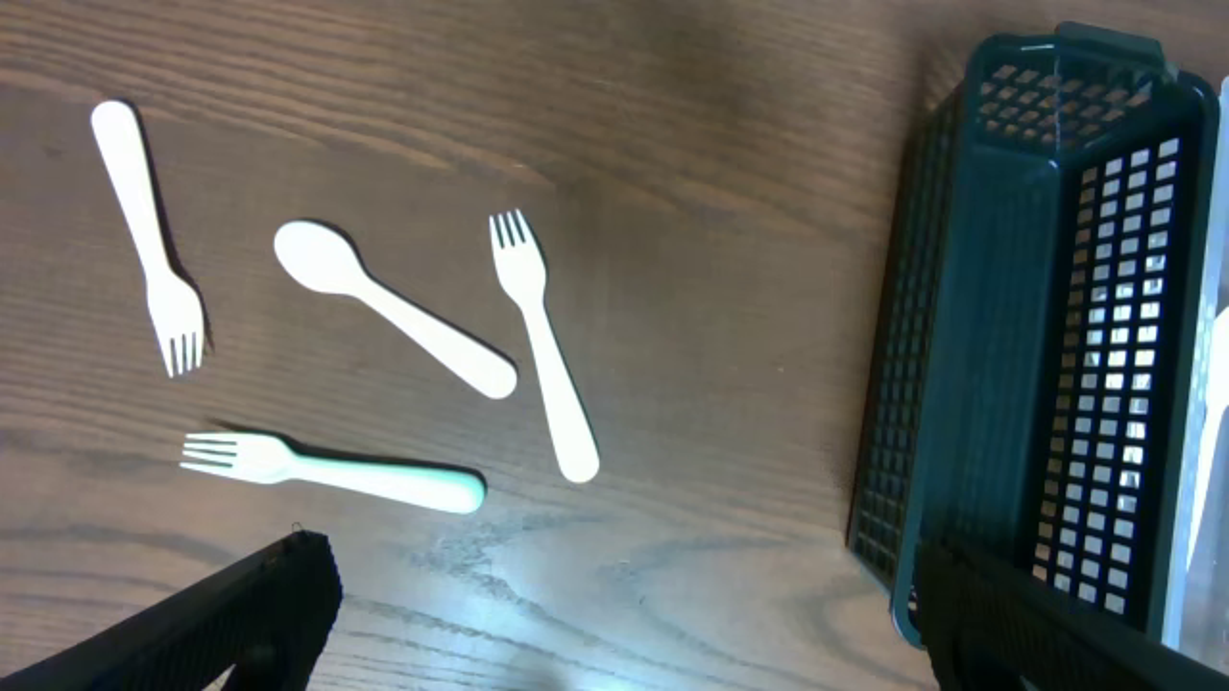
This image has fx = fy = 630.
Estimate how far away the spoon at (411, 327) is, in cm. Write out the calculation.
True span ≈ 15.9 cm
Endpoints: (279, 228), (504, 396)
Span in the image = √((504 - 279)² + (396 - 228)²) = 281 px
Distance = focal length × true span / span in the image = 630 × 15.9 / 281 = 35.6 cm
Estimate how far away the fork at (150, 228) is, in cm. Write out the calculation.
True span ≈ 15.6 cm
Endpoints: (111, 102), (193, 368)
Span in the image = √((193 - 111)² + (368 - 102)²) = 278 px
Distance = focal length × true span / span in the image = 630 × 15.6 / 278 = 35.4 cm
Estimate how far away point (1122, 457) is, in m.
0.313
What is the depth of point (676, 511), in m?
0.360
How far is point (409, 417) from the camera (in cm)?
35.2
